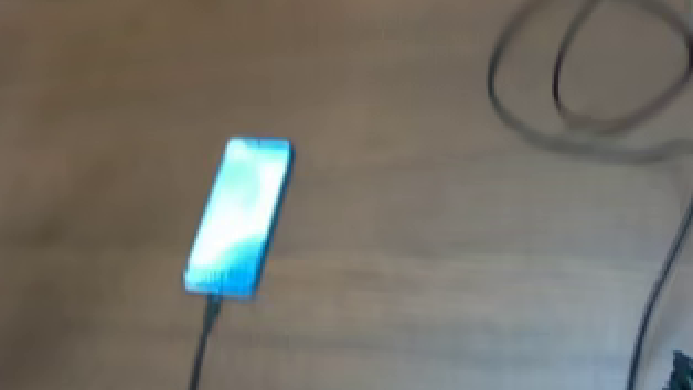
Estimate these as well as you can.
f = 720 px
Quick one: depth of pixel (166, 31)? Answer in cm. About 85.9cm
If I'm looking through this camera, how far away is pixel (228, 166)? Answer in cm. About 72.7cm
What's the camera depth reading for pixel (47, 342)? Answer in cm. About 70.1cm
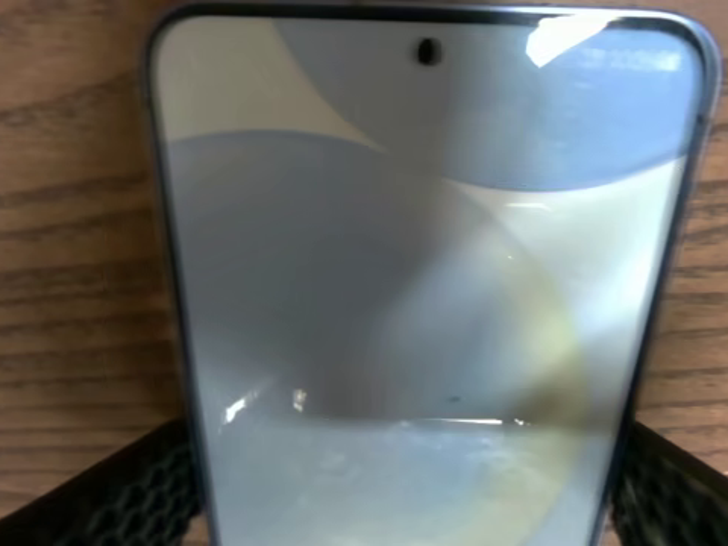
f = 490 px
Quick one: depth of pixel (84, 417)? Answer in cm. About 9.8cm
If I'm looking through this camera, how far away is pixel (90, 492)? Answer in cm. About 6.9cm
What's the camera depth reading for pixel (102, 181)? Answer in cm. About 8.0cm
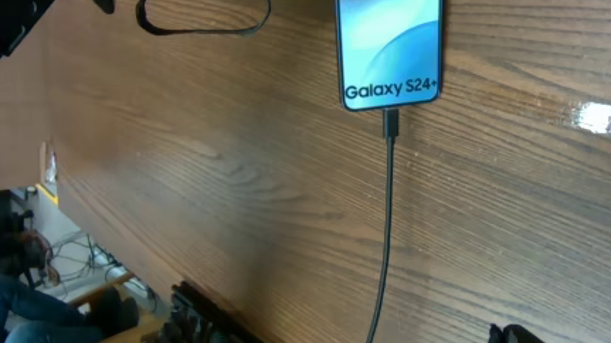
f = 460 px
Quick one: depth of pixel (338, 206)? Answer in cm. About 42.7cm
If I'm looking through this camera, how far away is pixel (305, 30)? Answer in cm. About 41.6cm
What's the camera depth reading for pixel (302, 338)? Answer in cm. About 49.5cm
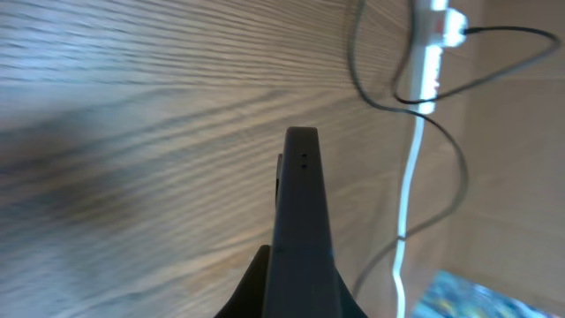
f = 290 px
Quick one: depth of pixel (49, 257)? Answer in cm. About 14.7cm
If I'm looking through this camera, how far away is pixel (435, 275)? Answer in cm. About 84.7cm
What's the camera depth reading for pixel (156, 162)? Answer in cm. About 18.1cm
